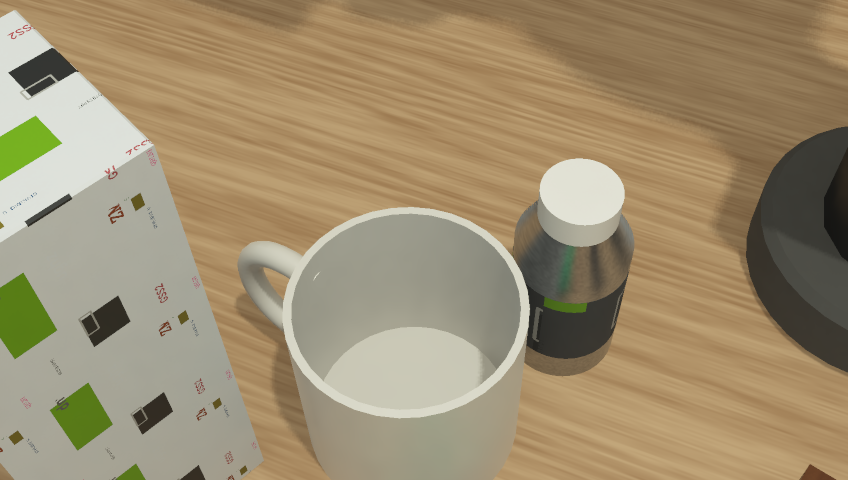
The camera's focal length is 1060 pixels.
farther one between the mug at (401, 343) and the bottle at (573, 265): The mug.
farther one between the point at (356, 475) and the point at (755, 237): The point at (755, 237).
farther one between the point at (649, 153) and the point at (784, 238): The point at (649, 153).
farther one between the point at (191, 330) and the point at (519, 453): The point at (519, 453).
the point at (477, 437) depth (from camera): 0.37 m.
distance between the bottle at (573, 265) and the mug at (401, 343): 0.10 m.
